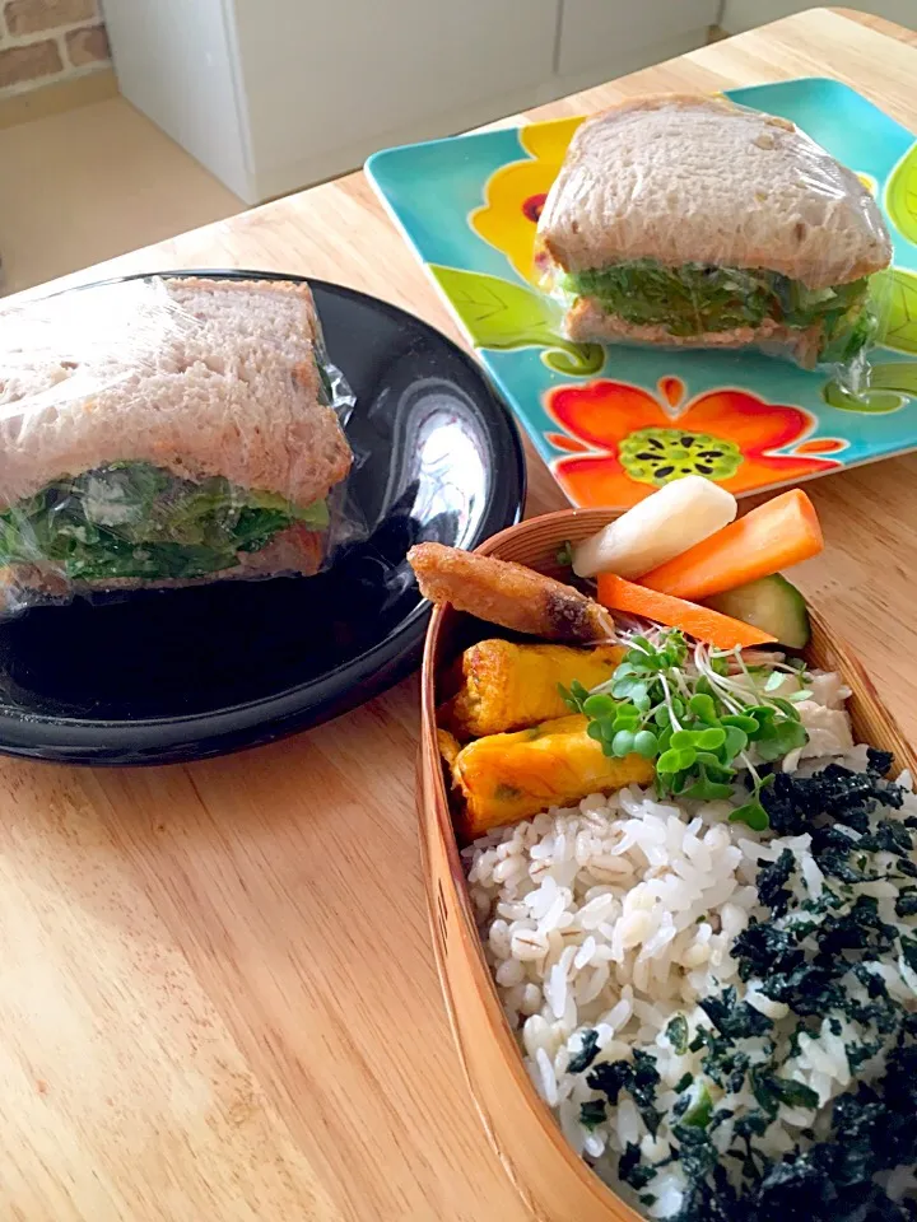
> Give me the width of the pickled white radish at (657, 528), please.
1.7cm
> In three-dimensional space, how far apart are the carrot stick at (744, 550) and the pickled white radish at (657, 528)?
2.4cm
> For this image, determine the depth of the cucumber slice at (768, 609).
42.1cm
> Test: the carrot stick at (744, 550) width greater than 3cm? Return a boolean.
False
> How far does the camera sit from the carrot stick at (744, 550)?
43.3cm
> What is the distance between the camera and the pickled white radish at (657, 528)?
43.1cm
